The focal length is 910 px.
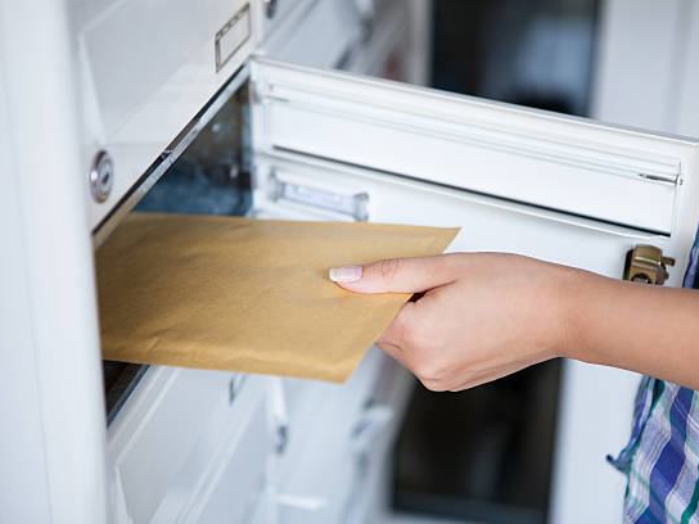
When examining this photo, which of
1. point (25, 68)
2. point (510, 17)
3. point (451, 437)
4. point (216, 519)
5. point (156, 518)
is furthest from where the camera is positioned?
point (451, 437)

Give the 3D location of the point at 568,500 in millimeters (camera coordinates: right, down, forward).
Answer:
(474, 516, 1969)

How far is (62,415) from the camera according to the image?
58 cm

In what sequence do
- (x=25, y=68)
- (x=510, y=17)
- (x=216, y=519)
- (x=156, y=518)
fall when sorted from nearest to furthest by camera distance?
(x=25, y=68) < (x=156, y=518) < (x=216, y=519) < (x=510, y=17)

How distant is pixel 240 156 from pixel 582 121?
0.35 m

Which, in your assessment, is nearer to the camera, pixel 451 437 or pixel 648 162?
pixel 648 162

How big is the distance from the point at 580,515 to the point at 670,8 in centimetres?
107

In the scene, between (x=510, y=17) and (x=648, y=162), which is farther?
(x=510, y=17)

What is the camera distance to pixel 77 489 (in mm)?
599

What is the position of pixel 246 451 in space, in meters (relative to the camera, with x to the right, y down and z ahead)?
(-0.11, 0.21, 1.01)

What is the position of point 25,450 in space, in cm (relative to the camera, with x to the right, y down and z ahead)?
(-21, 12, 60)

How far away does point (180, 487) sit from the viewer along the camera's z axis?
0.84m

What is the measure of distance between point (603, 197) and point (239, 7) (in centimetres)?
38

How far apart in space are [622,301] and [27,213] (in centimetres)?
42

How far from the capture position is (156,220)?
34.1 inches

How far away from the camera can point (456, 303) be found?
0.72 metres

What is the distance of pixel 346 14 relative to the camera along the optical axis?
1.22m

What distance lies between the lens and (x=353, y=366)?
604 mm

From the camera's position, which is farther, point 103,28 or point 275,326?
point 275,326

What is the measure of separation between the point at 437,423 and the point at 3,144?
1786mm

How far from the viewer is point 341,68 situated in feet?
4.08

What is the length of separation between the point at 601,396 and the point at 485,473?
0.49 meters

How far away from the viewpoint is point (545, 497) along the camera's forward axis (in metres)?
2.18
